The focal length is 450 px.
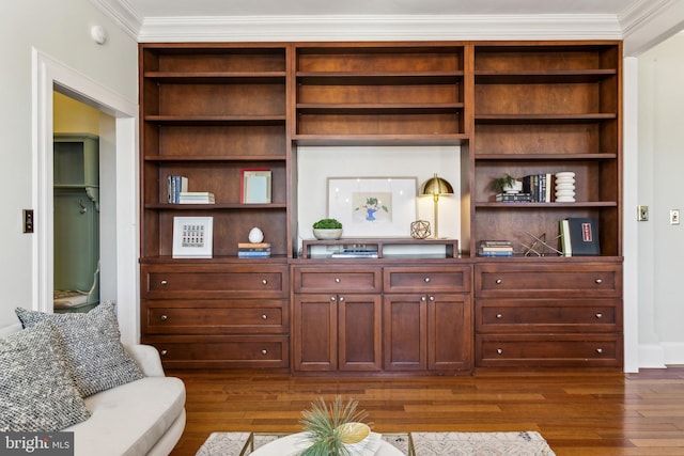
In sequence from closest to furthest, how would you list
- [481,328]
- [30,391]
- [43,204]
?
[30,391]
[43,204]
[481,328]

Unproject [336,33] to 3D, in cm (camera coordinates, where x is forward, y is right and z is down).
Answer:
(351, -5, -153)

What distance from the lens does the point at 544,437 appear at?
2473mm

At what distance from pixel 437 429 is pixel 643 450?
106 cm

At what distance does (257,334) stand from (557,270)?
239 cm

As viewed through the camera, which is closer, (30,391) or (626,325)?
(30,391)

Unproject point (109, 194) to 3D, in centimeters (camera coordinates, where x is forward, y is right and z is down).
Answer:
(361, -188, -27)

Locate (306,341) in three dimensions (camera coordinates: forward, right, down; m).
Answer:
(3.42, -0.28, 0.87)

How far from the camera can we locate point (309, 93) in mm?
3818

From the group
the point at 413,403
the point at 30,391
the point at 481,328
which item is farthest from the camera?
the point at 481,328

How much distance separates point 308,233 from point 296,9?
1.78 meters

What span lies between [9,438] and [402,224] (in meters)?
2.97

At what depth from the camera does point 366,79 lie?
365 centimetres

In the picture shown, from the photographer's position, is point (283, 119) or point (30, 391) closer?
point (30, 391)

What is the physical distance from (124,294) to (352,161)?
6.96ft

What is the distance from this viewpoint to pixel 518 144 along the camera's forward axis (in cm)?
383

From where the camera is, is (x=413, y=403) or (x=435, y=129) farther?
(x=435, y=129)

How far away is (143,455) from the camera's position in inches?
66.5

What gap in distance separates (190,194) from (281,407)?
1805 millimetres

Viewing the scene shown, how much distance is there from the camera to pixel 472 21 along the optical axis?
348 cm

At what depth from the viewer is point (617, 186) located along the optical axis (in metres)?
3.54

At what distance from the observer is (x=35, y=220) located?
236 cm

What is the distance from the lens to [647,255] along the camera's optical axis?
369cm
